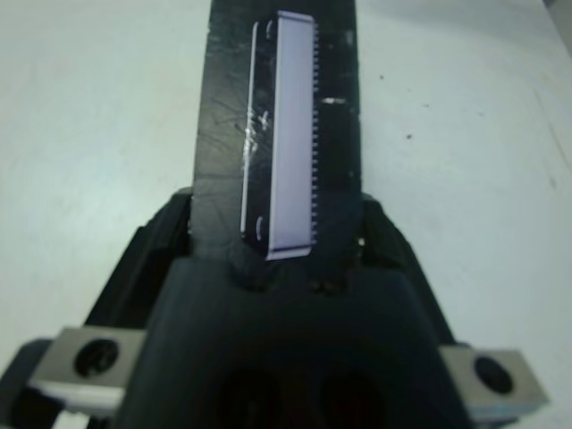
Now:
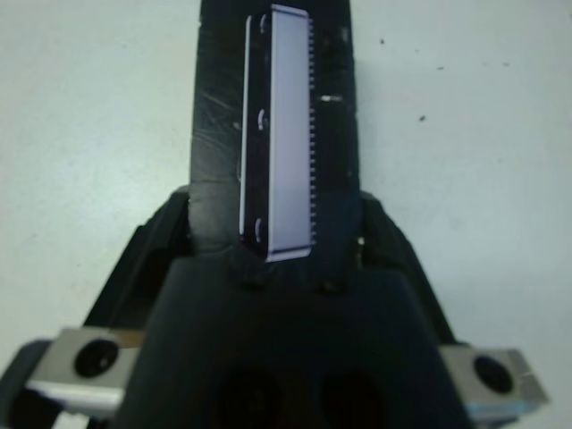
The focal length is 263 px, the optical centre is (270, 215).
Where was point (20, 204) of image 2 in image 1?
[50, 122]
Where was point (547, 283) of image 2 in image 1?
[498, 282]
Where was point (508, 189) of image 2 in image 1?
[463, 197]
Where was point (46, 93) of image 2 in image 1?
[105, 52]
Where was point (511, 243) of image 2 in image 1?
[465, 240]
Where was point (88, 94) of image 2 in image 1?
[139, 60]
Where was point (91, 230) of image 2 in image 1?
[105, 154]
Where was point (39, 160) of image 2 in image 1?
[81, 95]
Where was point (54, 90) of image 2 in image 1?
[112, 52]
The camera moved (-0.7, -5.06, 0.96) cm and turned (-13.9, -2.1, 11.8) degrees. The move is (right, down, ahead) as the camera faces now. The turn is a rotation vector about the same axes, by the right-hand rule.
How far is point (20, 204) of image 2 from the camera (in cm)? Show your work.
Match in image 1: (50, 122)
Lens distortion: small
Without the rotation = (50, 122) rotated by (13.9, 2.1, -11.8) degrees = (23, 99)
Disparity in y = 99 − 204 = -105 px
Pixels from centre = 99 − 215 = -116 px
Depth = (focal length × move down − pixels from centre × move ahead) ÷ disparity = (263 × (-5.06) − (-116) × 0.96) ÷ (-105) = (-1330.78 − (-111.36)) ÷ (-105) = -1219.42 ÷ (-105) = 11.6 cm
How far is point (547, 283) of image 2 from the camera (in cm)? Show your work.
Match in image 1: (498, 282)
Lens distortion: too large to triangulate
Estimated depth ≈ 11.0 cm
